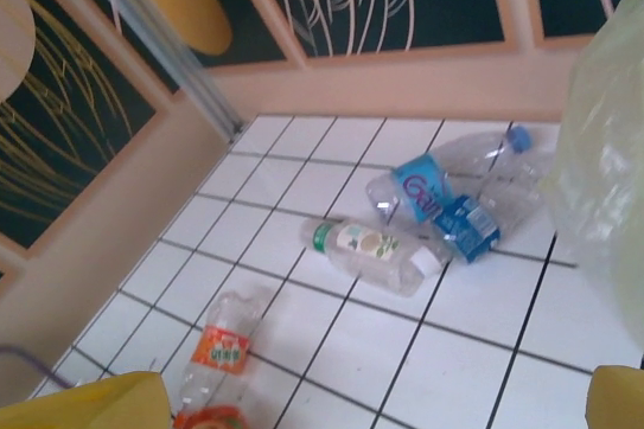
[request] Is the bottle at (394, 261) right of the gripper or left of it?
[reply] Going by the photo, right.
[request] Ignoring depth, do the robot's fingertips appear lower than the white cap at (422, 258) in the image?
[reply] Yes.
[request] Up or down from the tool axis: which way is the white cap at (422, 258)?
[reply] It's down.
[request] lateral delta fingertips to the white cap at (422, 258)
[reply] Close to 0.054 metres to the right.
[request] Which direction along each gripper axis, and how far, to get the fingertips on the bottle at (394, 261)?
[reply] Go 0.025 metres to the right, 0.177 metres down and 0.343 metres forward.
